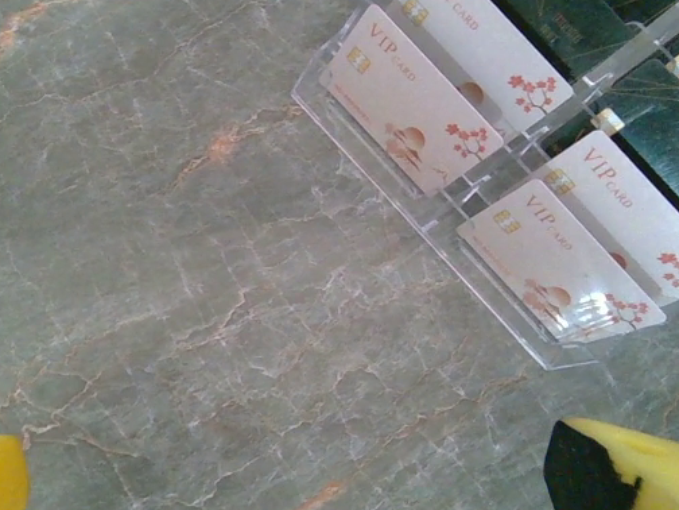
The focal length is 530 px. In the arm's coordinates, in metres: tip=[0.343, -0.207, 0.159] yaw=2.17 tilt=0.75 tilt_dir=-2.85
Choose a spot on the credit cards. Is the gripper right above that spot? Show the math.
Credit cards: at (412, 101)
Where the gripper would land: (197, 412)
Error right in the image ≈ 0.093 m
Error up in the image ≈ 0.140 m
Image right, in the arm's axes = (cos(yaw), sin(yaw)) = (cos(2.17), sin(2.17)) = (-0.564, 0.826)
Image up, in the arm's axes = (-sin(yaw), cos(yaw)) = (-0.826, -0.564)
Move = error right * image right + error up * image up = 0.093 * (-0.564, 0.826) + 0.140 * (-0.826, -0.564) = (-0.168, -0.002) m
New position = tip + move = (0.343, -0.207) + (-0.168, -0.002) = (0.175, -0.209) m
Length of the move = sqrt((-0.168)^2 + (-0.002)^2) = 0.168 m
Lined up (within 0.02 m)? 0.168 >= 0.02, so no
